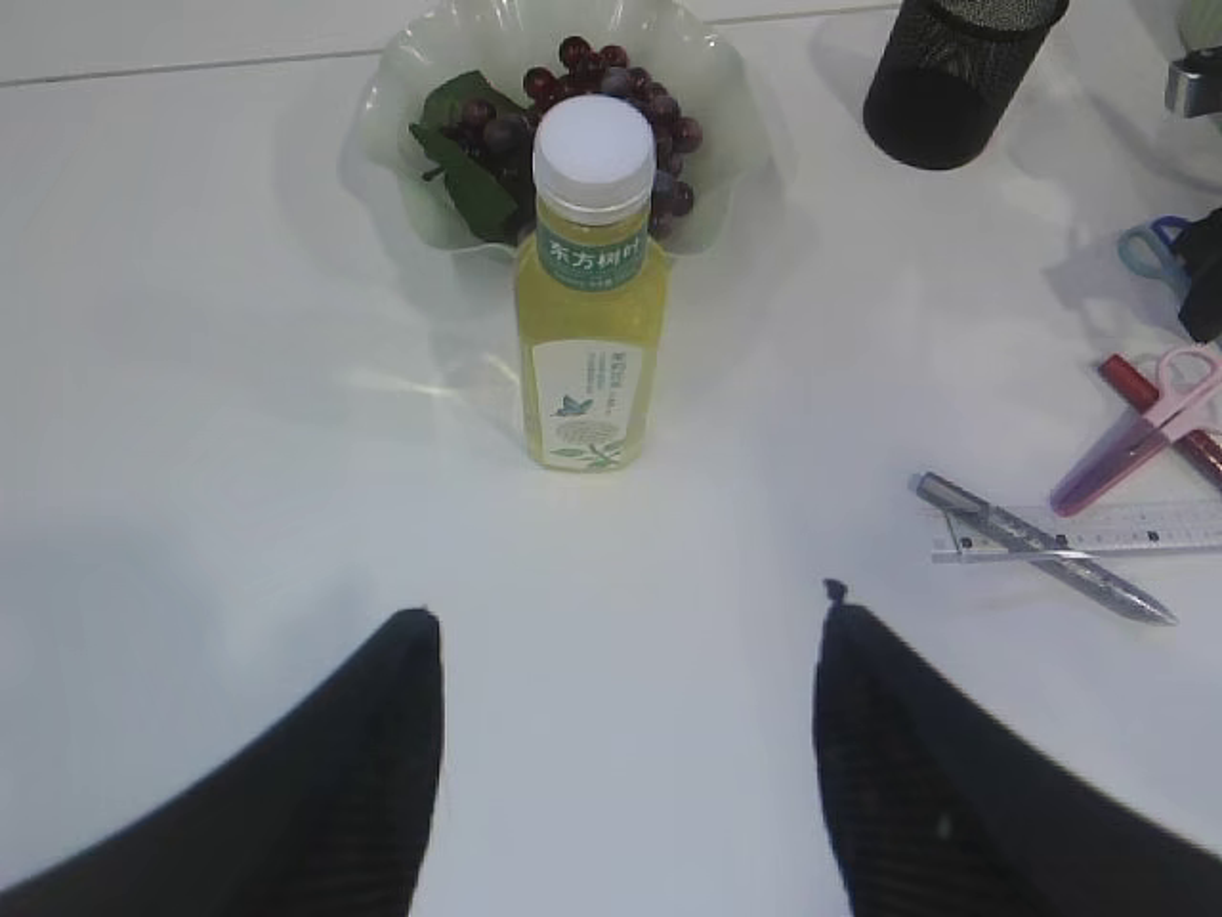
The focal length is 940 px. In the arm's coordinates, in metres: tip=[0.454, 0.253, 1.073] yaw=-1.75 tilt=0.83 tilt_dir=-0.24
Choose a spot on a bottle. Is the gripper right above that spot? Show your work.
Bottle: pixel (592, 268)
Spot straight below the gripper: (568, 831)
Error right in the picture ≈ -0.001 m
Error up in the picture ≈ 0.175 m
Picture right, in the arm's axes = (cos(yaw), sin(yaw)) = (cos(-1.75), sin(-1.75)) = (-0.178, -0.984)
Picture up, in the arm's axes = (-sin(yaw), cos(yaw)) = (0.984, -0.178)
Move = error right × picture right + error up × picture up = -0.001 × (-0.178, -0.984) + 0.175 × (0.984, -0.178) = (0.172, -0.030) m
Goal = tip + move = (0.454, 0.253) + (0.172, -0.030) = (0.626, 0.223) m
Distance to move = √(0.172² + (-0.030)²) = 0.175 m
Lined up (within 0.02 m)? 0.175 ≥ 0.02, so no
